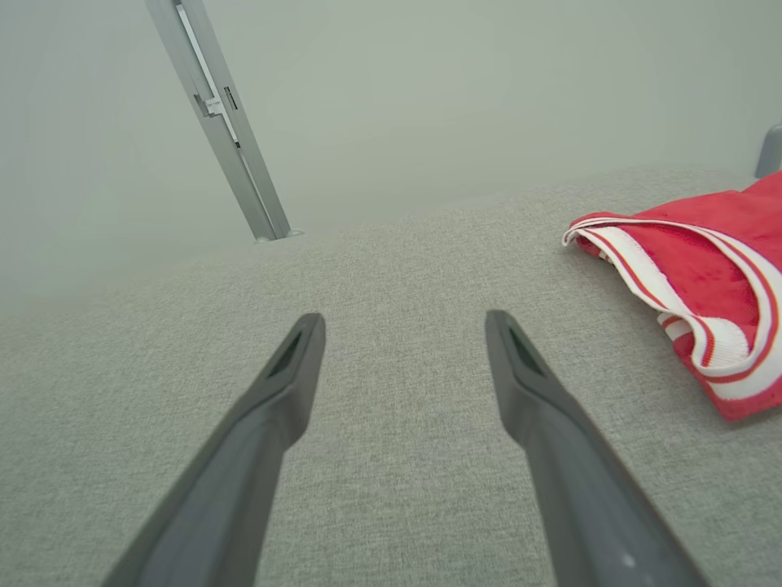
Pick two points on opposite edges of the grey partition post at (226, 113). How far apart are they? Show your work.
True span ≈ 7.8 cm
Endpoints: (201, 125), (243, 107)
Apparent span = sqrt((243 - 201)^2 + (125 - 107)^2) = 46 px
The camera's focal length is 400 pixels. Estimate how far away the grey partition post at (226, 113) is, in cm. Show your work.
Distance = focal length * true span / apparent span = 400 * 7.8 / 46 = 67.8 cm
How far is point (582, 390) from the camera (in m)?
0.20
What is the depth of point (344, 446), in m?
0.20
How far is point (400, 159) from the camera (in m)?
0.71
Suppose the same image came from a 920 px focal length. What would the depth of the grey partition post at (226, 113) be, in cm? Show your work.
Distance = focal length * true span / apparent span = 920 * 7.8 / 46 = 156.0 cm
